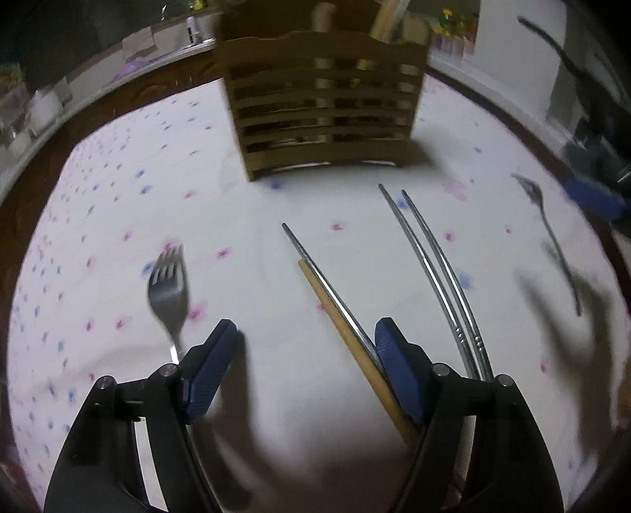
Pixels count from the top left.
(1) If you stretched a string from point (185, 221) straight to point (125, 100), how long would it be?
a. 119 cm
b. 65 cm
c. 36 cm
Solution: a.
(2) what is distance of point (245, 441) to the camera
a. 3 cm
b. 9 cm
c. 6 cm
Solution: b.
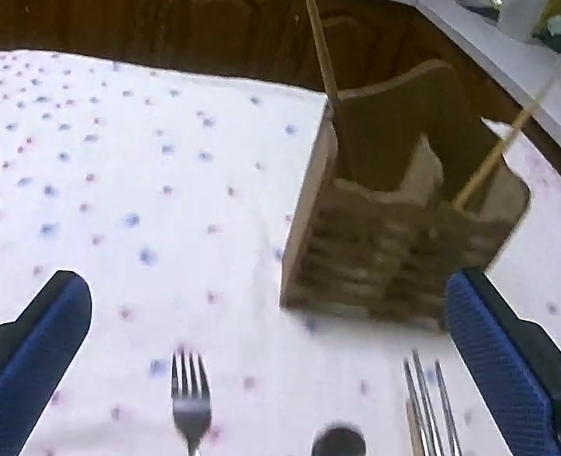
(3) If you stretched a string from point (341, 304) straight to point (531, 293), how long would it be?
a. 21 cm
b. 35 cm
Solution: a.
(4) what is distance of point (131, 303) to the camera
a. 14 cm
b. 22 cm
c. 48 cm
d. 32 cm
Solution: d.
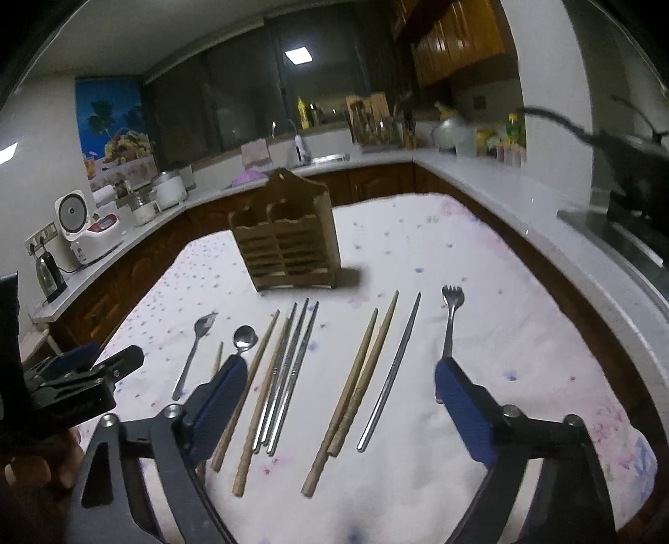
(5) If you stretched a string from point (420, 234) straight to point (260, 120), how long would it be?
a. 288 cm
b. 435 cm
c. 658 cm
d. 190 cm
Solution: d.
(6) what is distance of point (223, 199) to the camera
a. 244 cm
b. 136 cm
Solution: b.
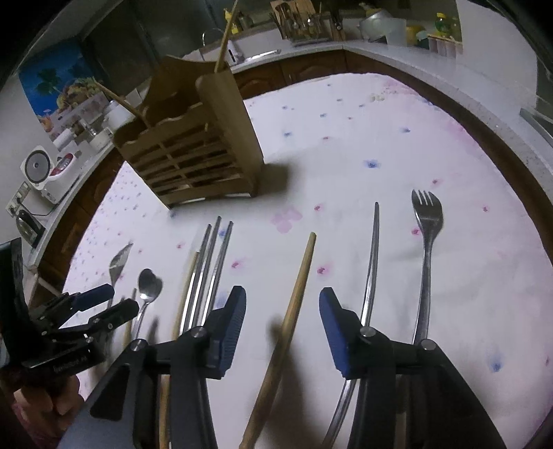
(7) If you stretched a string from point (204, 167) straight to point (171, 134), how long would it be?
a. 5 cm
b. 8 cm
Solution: a.
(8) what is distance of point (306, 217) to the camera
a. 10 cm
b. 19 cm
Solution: b.
